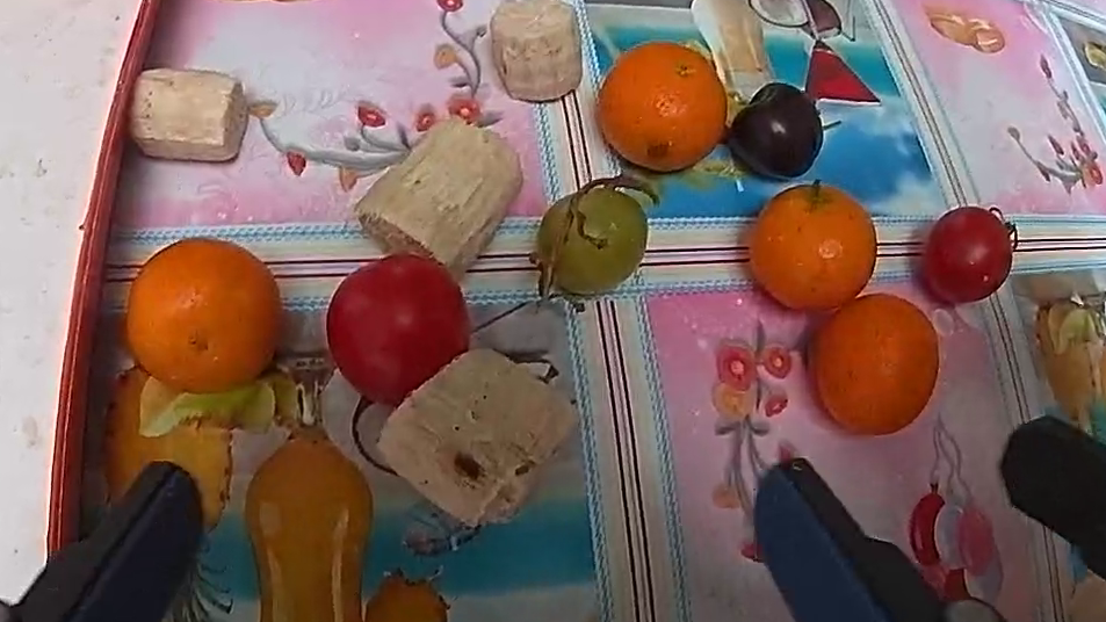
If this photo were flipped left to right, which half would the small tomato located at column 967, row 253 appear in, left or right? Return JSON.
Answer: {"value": "left"}
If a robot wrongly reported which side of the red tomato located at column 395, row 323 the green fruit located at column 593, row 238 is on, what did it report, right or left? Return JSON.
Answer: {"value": "left"}
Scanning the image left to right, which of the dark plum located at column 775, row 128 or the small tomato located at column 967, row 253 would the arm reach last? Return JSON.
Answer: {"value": "the small tomato"}
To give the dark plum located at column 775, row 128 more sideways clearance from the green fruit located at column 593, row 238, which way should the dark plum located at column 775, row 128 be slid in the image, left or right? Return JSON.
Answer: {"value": "right"}
